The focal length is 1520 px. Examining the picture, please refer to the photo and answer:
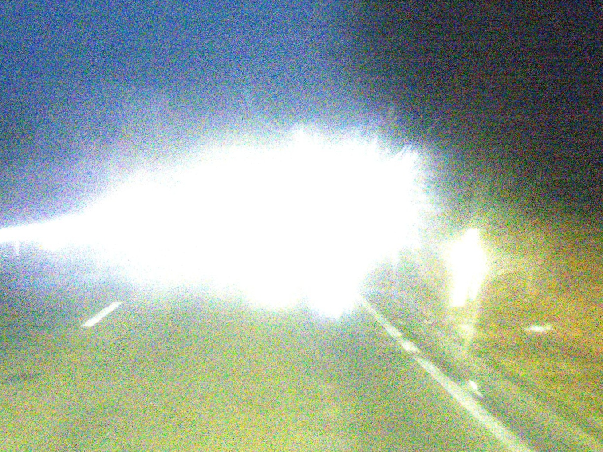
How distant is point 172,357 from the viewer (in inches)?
546

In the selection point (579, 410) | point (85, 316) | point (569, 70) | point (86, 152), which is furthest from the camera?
point (86, 152)

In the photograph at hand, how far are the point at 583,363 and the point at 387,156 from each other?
6.80 m

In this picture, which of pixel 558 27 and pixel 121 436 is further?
pixel 558 27

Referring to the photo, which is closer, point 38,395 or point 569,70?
point 38,395

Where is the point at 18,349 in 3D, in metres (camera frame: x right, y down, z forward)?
(-2.66, 1.16, 14.27)

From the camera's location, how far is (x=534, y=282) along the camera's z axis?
18834mm

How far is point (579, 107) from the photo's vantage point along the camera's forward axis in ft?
73.7

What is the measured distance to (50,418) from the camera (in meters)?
10.1

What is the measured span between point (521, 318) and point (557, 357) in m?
3.67

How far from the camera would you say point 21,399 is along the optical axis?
11.1m

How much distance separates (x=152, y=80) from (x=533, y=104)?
3875cm

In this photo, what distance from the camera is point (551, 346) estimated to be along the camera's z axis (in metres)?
13.9

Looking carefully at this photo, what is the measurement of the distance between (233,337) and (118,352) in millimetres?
2112

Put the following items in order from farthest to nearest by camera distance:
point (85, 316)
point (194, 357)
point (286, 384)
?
point (85, 316), point (194, 357), point (286, 384)

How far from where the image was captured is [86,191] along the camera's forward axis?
62236 mm

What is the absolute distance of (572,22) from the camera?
86.5 ft

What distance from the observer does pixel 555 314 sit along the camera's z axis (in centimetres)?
1591

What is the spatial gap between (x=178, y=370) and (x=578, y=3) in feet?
41.8

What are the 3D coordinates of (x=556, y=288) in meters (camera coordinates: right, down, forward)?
(2.92, 0.71, 17.51)

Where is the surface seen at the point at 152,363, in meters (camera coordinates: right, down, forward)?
(-1.29, 1.19, 13.16)

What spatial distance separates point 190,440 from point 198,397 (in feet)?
6.40

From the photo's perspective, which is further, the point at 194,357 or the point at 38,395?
the point at 194,357
